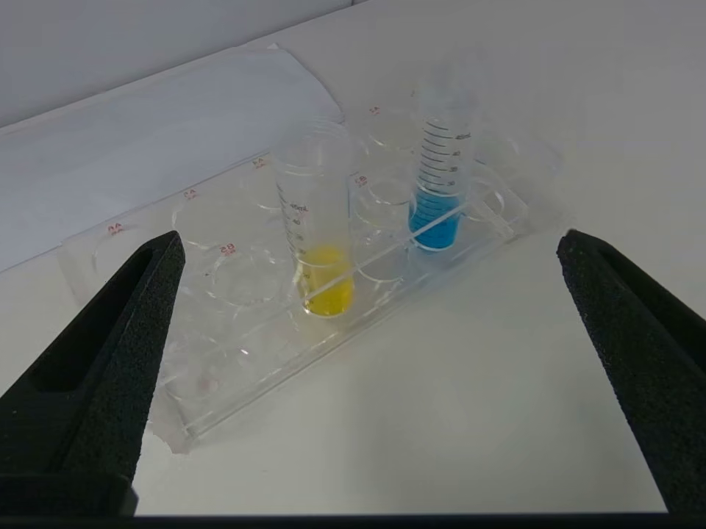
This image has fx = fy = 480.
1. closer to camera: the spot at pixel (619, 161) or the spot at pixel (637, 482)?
The spot at pixel (637, 482)
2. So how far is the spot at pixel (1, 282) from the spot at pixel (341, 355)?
199 mm
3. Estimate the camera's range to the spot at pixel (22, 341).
248 mm
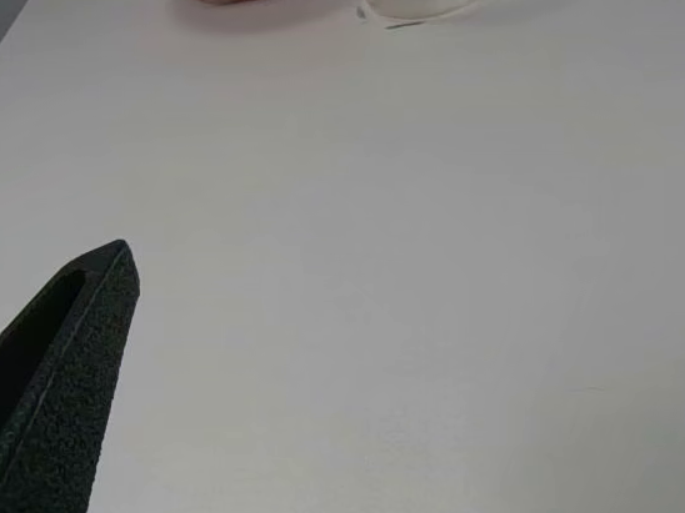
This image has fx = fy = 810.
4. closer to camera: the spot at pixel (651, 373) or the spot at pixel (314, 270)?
The spot at pixel (651, 373)
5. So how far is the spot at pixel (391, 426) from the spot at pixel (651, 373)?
86 mm
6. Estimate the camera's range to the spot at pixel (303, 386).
282 mm
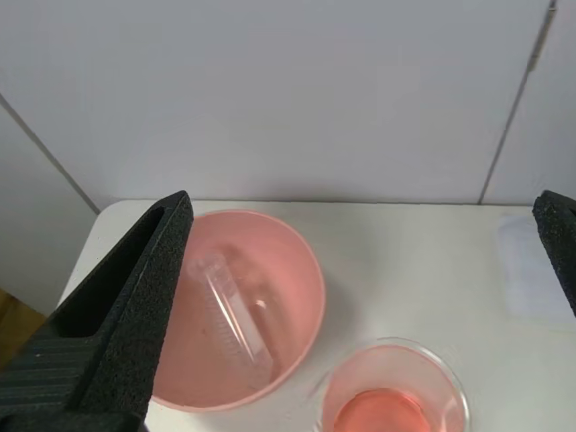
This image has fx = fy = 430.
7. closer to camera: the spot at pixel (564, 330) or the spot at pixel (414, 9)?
The spot at pixel (414, 9)
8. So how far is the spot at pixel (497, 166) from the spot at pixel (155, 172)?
315 mm
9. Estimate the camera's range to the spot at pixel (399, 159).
373 mm
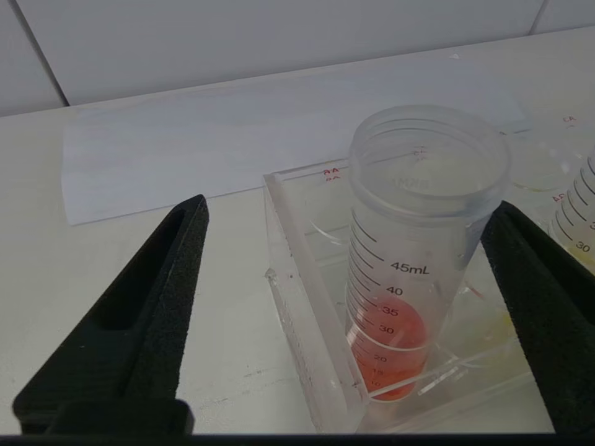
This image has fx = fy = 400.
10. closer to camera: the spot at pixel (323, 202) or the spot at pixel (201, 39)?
The spot at pixel (323, 202)
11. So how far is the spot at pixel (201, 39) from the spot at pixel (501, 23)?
264 mm
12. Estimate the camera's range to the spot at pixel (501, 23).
348 mm
